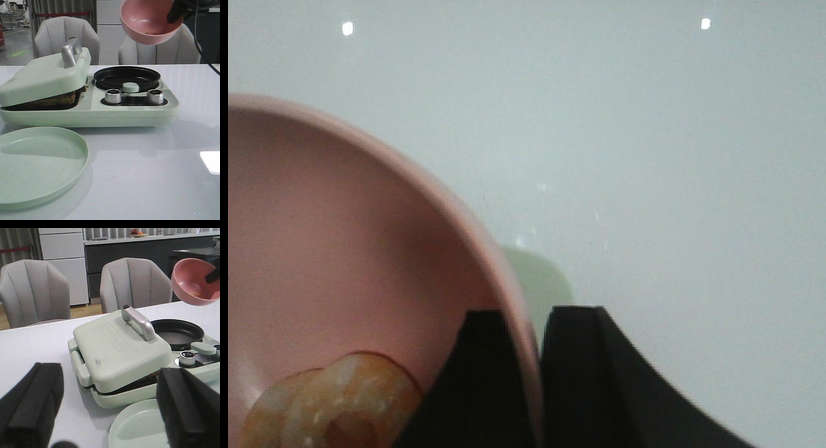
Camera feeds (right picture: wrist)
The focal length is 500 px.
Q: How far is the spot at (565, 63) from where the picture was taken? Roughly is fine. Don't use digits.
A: forty-seven centimetres
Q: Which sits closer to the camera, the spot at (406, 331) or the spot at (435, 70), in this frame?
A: the spot at (406, 331)
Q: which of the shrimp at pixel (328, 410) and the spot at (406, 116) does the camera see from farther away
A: the spot at (406, 116)
